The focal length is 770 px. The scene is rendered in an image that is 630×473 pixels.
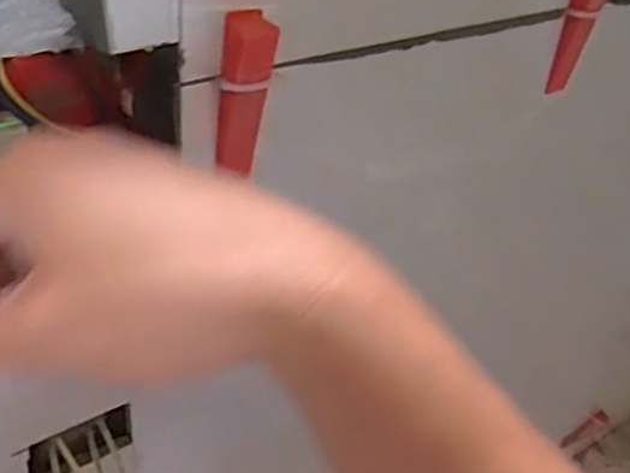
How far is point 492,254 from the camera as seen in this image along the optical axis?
4.439 feet

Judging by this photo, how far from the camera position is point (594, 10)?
0.47 metres

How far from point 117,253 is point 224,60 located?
0.516 ft

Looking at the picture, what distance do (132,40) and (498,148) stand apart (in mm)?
1013

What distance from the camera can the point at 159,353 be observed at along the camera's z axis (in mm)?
200

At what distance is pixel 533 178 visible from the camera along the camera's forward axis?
48.36 inches

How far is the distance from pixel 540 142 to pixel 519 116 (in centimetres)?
5.1

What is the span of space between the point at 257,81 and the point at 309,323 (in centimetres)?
17.2

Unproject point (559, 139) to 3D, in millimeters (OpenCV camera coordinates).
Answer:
(361, -142, 1159)

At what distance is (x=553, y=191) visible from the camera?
121.0 centimetres

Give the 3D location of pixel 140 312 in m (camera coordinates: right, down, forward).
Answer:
(-0.046, 0.020, 0.200)

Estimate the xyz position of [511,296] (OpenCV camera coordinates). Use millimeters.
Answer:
(341, 106, 1349)

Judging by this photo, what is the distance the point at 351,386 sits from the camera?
209 millimetres

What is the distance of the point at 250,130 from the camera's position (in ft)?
1.18

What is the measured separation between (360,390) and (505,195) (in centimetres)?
111.4

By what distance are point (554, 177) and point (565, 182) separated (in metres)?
0.02

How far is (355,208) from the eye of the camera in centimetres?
143.7

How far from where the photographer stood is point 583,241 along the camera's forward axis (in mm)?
1205
